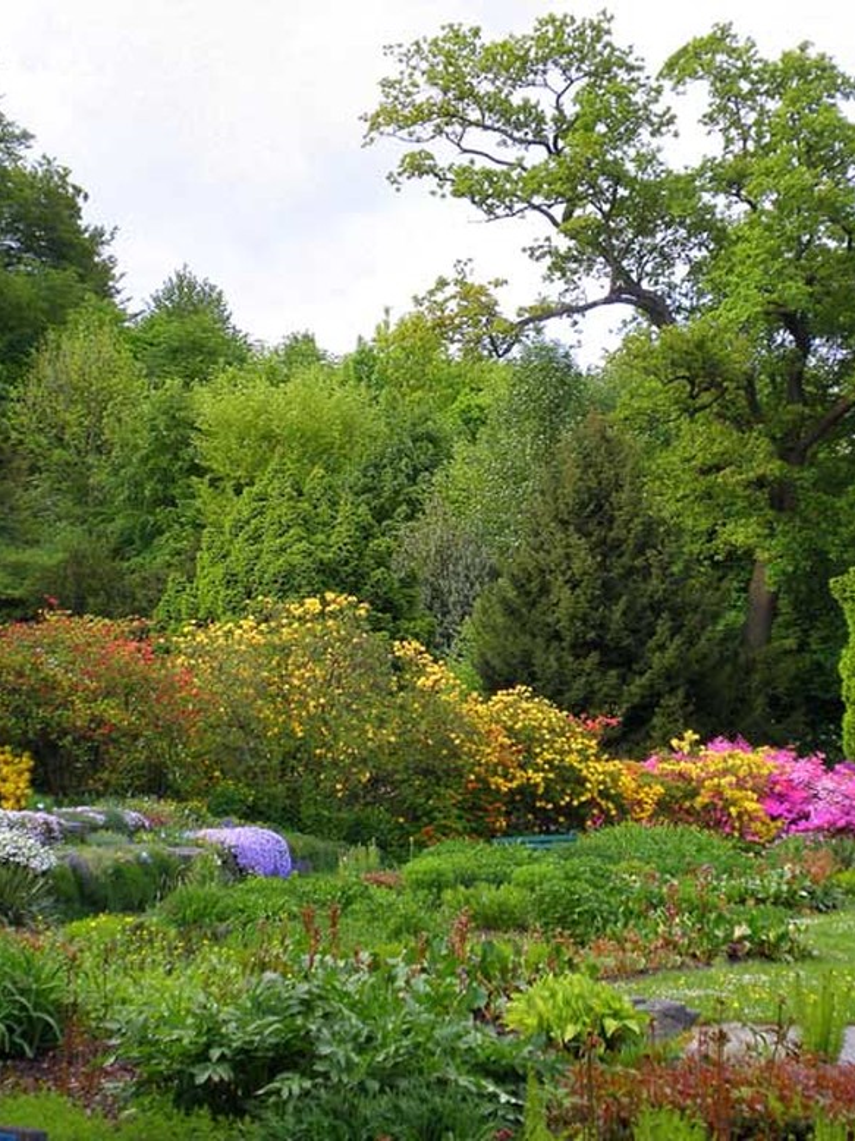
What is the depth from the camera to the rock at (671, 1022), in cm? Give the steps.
Edges: (639, 1012), (699, 1013)
Physical size parallel to the image plane ≈ 27.6 cm
Size in the image = √((699 − 639)² + (1013 − 1012)²) = 60 px
Focal length ≈ 1400 px
Distance from the camera = focal length × physical size ÷ size in the image = 1400 × 27.6 ÷ 60 = 644.0 cm
